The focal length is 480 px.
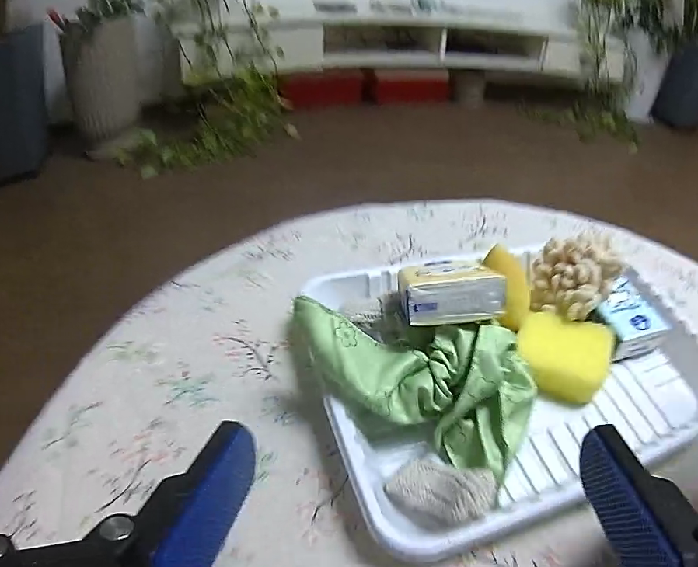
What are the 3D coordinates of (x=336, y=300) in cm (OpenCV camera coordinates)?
(-0.9, 1.2, 33.3)

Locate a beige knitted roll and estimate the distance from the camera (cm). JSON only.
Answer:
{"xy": [441, 490], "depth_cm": 21.4}

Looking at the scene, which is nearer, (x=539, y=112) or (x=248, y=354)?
(x=248, y=354)

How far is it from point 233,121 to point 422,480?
5.245 feet

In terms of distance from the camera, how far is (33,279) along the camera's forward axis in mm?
1095

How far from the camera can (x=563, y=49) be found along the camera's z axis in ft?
5.937

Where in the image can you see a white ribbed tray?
(619,419)

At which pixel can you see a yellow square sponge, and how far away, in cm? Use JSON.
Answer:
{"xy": [565, 356], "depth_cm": 28.4}

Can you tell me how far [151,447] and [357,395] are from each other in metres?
0.130

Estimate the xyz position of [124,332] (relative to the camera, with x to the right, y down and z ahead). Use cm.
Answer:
(-16.5, 3.4, 32.4)

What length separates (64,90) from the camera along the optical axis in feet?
5.230

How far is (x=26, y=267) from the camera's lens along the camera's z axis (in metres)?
1.131

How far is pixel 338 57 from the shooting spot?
1.713m

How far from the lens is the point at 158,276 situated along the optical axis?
1.113 meters

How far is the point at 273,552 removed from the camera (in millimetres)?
213

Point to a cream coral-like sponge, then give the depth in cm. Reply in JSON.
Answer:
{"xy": [576, 271], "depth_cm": 30.9}

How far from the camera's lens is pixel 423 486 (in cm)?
22.4

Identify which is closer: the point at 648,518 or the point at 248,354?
the point at 648,518

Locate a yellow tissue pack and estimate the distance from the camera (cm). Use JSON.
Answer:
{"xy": [454, 290], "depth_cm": 24.5}

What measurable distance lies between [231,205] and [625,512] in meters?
1.346

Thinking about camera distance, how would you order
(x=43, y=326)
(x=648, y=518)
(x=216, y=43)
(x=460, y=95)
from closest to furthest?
1. (x=648, y=518)
2. (x=43, y=326)
3. (x=216, y=43)
4. (x=460, y=95)

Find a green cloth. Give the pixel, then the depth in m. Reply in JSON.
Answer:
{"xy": [434, 385], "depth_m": 0.244}

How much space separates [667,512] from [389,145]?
1667 mm
